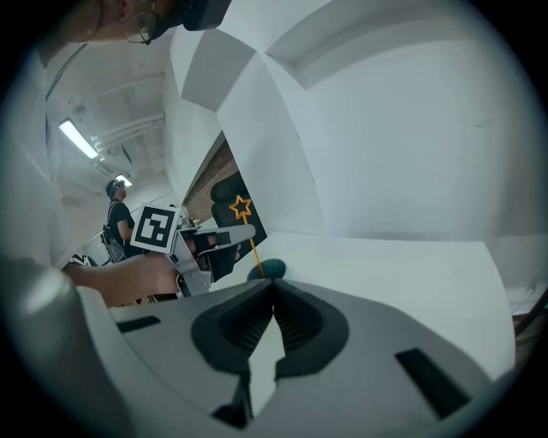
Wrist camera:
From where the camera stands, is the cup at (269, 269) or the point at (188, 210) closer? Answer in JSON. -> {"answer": "cup at (269, 269)"}
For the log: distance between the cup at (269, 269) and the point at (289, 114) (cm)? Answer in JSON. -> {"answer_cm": 42.5}
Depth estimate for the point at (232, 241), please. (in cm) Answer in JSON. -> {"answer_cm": 20.1}
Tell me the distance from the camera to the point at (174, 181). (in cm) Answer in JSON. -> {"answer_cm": 291.0}
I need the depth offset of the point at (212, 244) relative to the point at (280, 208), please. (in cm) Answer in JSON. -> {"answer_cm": -37.5}
